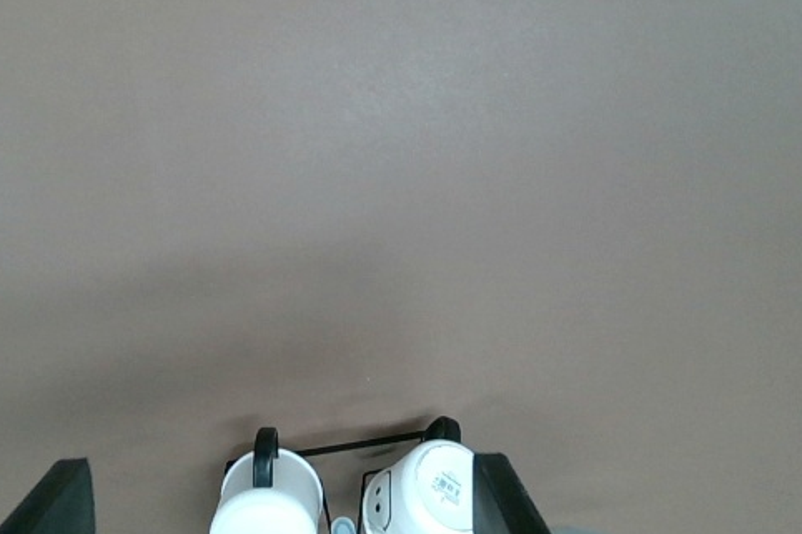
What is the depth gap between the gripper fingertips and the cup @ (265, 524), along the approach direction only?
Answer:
Approx. 32.2 centimetres.
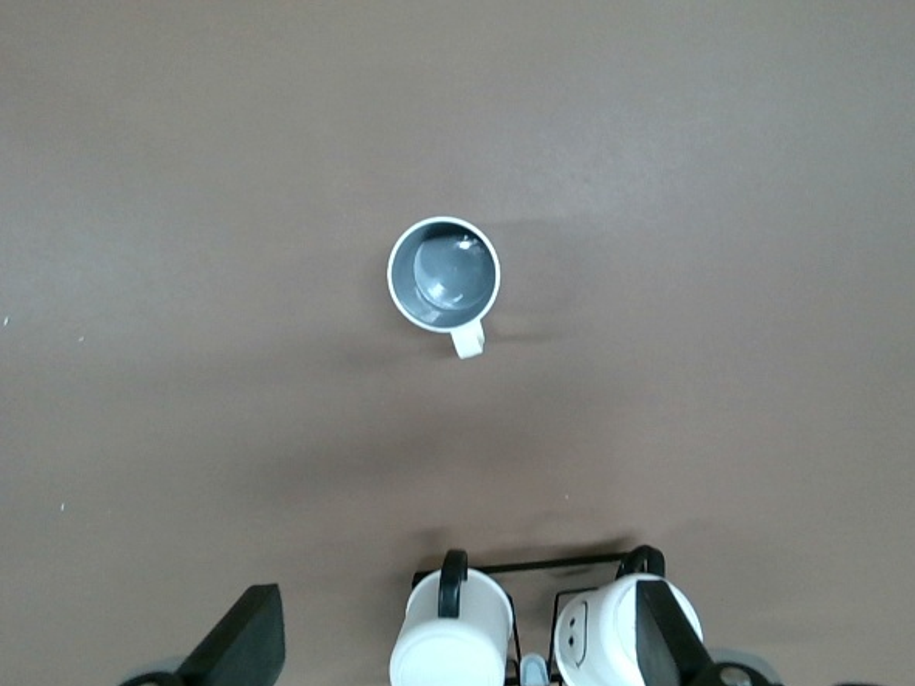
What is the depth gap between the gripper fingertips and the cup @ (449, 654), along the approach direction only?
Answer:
Approx. 25.5 centimetres.
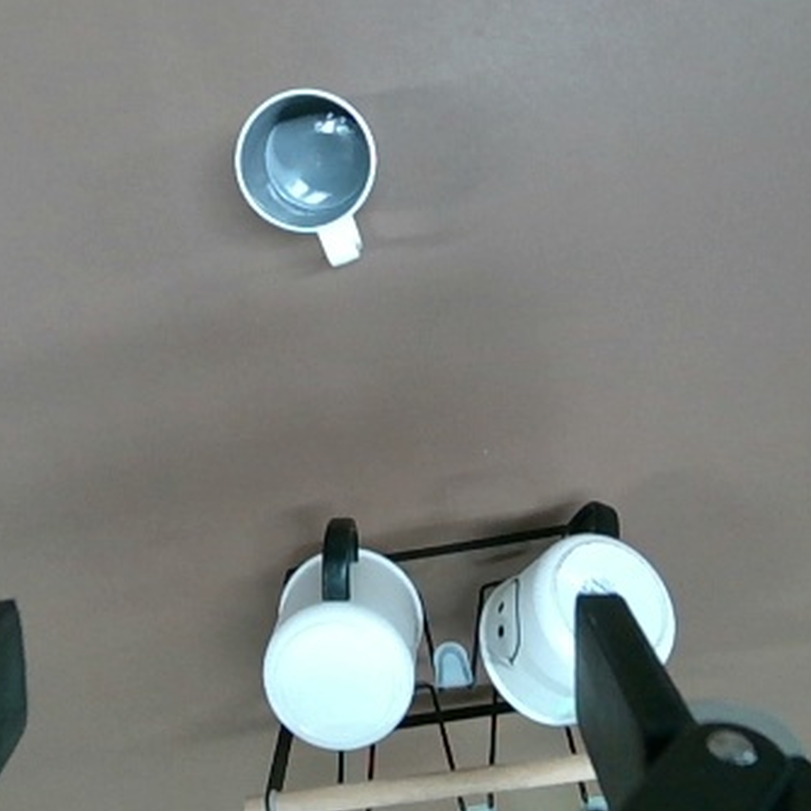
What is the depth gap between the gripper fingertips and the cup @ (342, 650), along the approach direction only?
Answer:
Approx. 34.3 centimetres.
